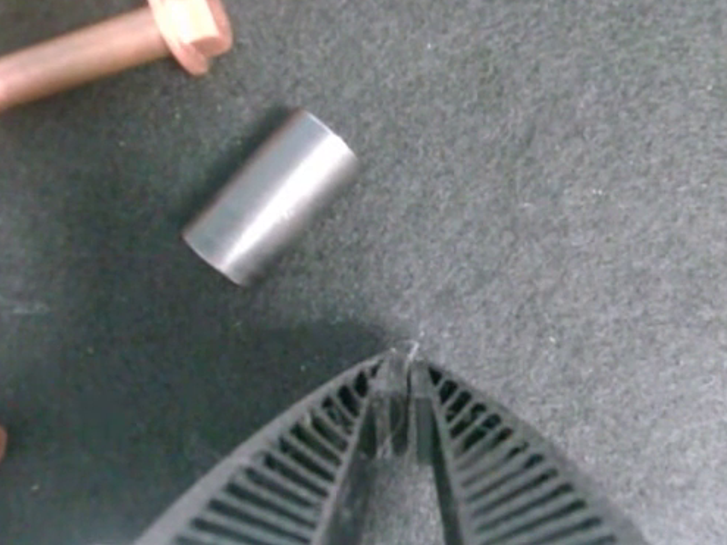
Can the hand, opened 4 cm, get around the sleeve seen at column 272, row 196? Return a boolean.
true
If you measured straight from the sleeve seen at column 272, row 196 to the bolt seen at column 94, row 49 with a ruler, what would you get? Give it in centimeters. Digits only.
4.9
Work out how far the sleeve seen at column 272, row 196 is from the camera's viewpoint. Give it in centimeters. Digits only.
12.7
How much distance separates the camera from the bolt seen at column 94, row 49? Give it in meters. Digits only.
0.136
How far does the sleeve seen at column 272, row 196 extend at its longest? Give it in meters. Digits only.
0.034
